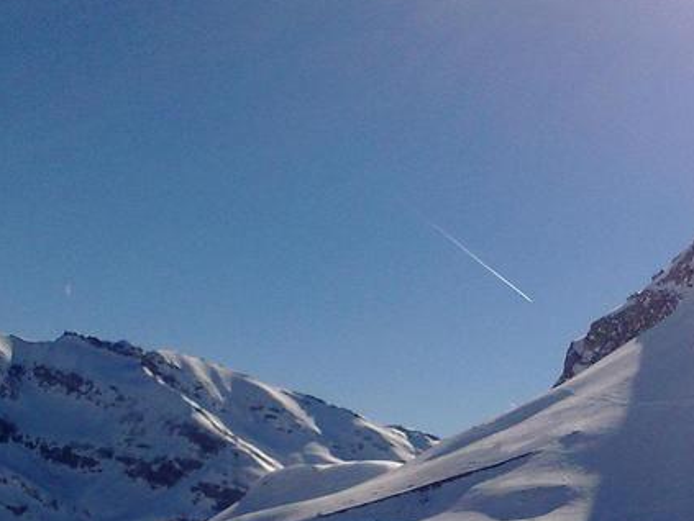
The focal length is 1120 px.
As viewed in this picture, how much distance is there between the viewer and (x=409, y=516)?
2902 inches

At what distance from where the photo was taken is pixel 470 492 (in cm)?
7364

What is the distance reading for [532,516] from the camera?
6479 centimetres

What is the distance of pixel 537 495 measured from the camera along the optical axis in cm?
6759

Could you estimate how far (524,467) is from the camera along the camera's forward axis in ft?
243
